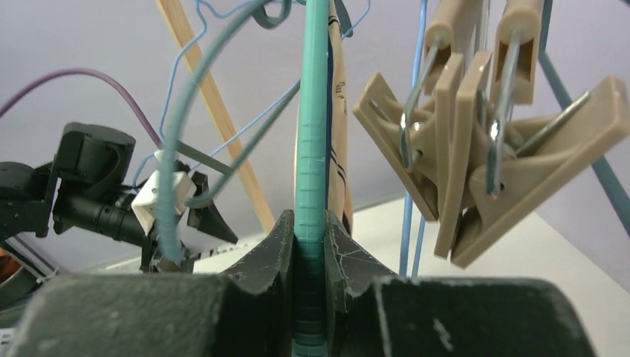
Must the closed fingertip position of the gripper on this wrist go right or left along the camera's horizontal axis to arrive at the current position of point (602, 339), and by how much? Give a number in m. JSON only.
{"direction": "right", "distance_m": 0.391}

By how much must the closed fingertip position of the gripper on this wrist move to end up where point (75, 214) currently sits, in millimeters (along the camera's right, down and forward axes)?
(-264, 22, 206)

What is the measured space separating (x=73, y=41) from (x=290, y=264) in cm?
61.2

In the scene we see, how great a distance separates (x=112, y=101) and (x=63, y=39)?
0.11 meters

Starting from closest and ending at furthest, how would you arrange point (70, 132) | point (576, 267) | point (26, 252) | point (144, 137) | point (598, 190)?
point (70, 132), point (598, 190), point (576, 267), point (144, 137), point (26, 252)

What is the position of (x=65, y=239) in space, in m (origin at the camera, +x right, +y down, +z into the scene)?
(-0.554, 0.133, 0.711)

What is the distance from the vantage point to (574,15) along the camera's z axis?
1.402 ft

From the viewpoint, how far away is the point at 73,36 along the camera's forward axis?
0.50 metres

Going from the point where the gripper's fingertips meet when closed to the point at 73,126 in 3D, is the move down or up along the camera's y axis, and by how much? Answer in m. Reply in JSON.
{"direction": "up", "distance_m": 0.073}

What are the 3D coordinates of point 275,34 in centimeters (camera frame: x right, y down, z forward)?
(-6.6, -25.2, 55.6)

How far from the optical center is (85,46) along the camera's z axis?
0.51m

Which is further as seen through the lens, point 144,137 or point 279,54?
point 144,137

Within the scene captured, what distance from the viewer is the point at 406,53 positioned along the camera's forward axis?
0.62 metres

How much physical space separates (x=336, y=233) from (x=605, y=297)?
22.72 inches

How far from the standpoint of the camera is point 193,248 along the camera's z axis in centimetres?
79.0

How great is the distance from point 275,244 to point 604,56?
52.2cm

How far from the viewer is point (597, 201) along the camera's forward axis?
1.566 feet

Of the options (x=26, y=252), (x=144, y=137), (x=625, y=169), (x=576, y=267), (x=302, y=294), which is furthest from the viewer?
(x=26, y=252)

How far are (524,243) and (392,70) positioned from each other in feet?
1.32

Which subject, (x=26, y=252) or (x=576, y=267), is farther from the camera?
(x=26, y=252)

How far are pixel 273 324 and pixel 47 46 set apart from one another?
2.148 feet

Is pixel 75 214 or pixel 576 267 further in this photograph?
pixel 576 267

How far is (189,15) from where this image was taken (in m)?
0.51

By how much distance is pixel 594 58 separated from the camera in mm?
418

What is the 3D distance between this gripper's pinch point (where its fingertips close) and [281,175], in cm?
57.9

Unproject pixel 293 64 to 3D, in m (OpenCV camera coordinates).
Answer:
(-0.037, -0.212, 0.591)

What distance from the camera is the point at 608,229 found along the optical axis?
474 mm
